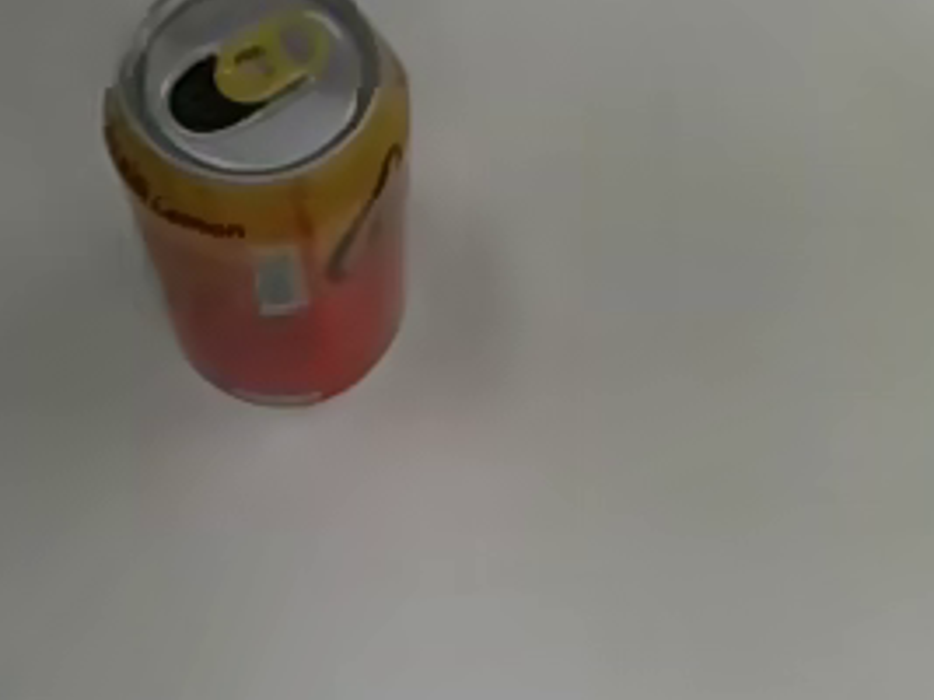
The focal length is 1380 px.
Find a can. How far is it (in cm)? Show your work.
Location: (264, 180)
Endpoints: (124, 183), (407, 183)
Size in pixels = 407 - 124 = 283 px
Real size: about 6.1 cm
Distance = focal length * real size / size in pixels = 1380 * 6.1 / 283 = 29.7 cm
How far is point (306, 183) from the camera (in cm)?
27.8
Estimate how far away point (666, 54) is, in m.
0.443
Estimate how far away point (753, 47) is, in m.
0.448
